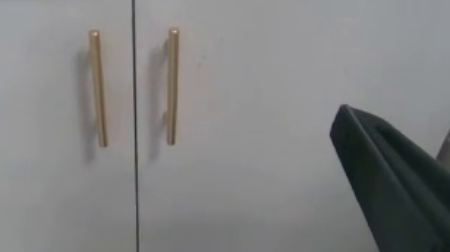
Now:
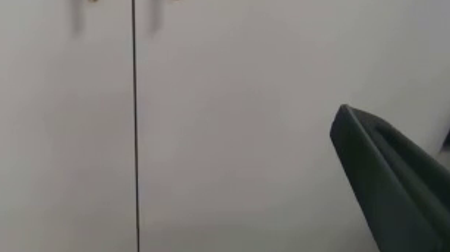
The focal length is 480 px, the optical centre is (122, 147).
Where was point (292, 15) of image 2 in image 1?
[268, 145]
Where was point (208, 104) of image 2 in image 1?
[199, 208]
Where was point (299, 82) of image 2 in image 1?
[275, 192]
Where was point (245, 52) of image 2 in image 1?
[229, 171]
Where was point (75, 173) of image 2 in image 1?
out of view
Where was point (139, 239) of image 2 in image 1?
out of view
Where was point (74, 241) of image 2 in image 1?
out of view
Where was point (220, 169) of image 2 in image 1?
out of view
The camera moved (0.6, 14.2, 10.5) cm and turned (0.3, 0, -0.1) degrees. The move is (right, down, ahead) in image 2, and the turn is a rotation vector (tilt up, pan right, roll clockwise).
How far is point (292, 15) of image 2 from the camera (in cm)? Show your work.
In image 1: (268, 145)
Lens distortion: small
With the camera's turn undone = (268, 145) rotated by (-0.3, 0, 0.1) degrees = (268, 148)
Disparity in y = 148 − 15 = 133 px
Pixels from centre = 148 − 147 = 1 px
Depth = (focal length × move down − pixels from centre × move ahead) ÷ disparity = (480 × 14.2 − 1 × 10.5) ÷ 133 = (6816 − 10.5) ÷ 133 = 6805.5 ÷ 133 = 51.2 cm
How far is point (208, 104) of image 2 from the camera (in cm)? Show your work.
In image 1: (199, 208)
Lens distortion: small
With the camera's turn undone = (199, 208) rotated by (-0.3, 0, 0.1) degrees = (199, 211)
Disparity in y = 211 − 104 = 107 px
Pixels from centre = 211 − 147 = 64 px
Depth = (focal length × move down − pixels from centre × move ahead) ÷ disparity = (480 × 14.2 − 64 × 10.5) ÷ 107 = (6816 − 672) ÷ 107 = 6144 ÷ 107 = 57.4 cm
